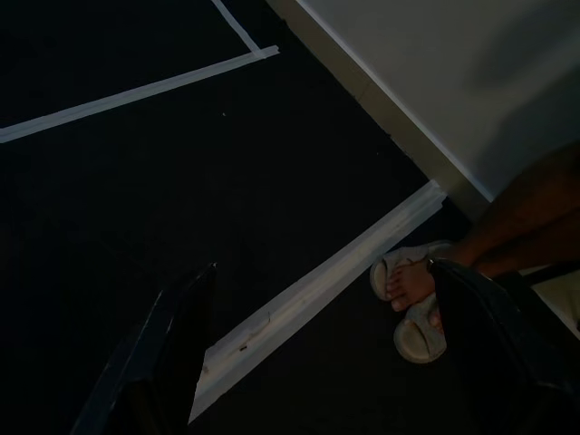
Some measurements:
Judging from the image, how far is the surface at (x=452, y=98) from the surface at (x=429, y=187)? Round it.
Straight-line distance, the surface at (x=452, y=98) to the surface at (x=429, y=187): 27cm.
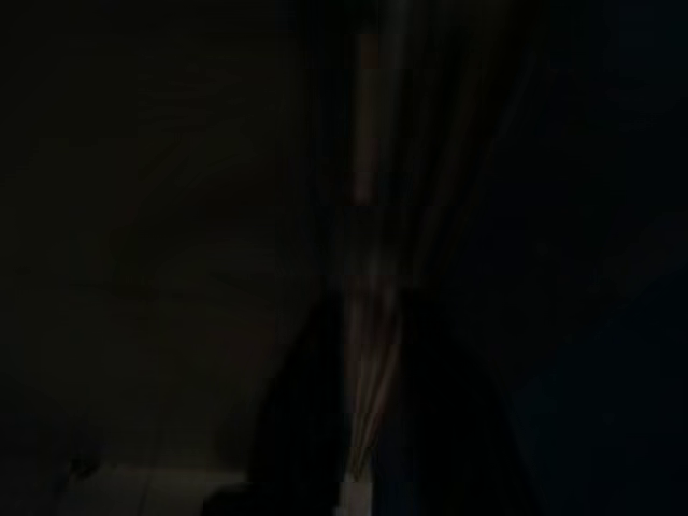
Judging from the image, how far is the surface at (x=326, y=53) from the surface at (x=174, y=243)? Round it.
Straight-line distance, the surface at (x=326, y=53) to the surface at (x=174, y=243): 6cm.
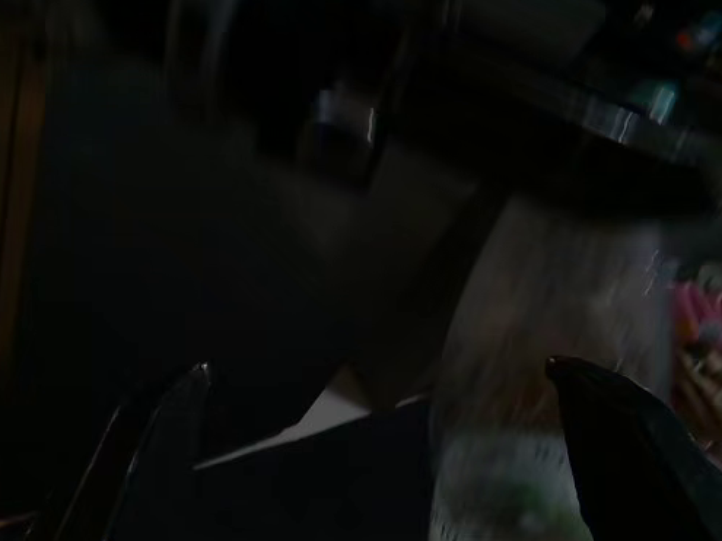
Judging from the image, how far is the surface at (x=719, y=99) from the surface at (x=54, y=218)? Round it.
Straight-line distance, the surface at (x=719, y=99) to the surface at (x=54, y=218): 92cm.
